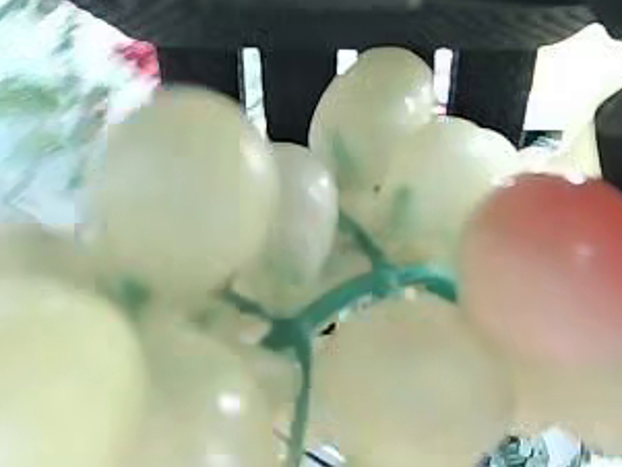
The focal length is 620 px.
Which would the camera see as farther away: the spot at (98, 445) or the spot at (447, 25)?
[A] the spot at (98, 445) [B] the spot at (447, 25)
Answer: B
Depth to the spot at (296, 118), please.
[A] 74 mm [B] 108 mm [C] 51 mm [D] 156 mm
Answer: D
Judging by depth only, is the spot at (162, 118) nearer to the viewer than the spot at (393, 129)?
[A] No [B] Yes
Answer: B
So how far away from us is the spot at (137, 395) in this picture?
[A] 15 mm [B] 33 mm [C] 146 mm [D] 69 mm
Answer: D
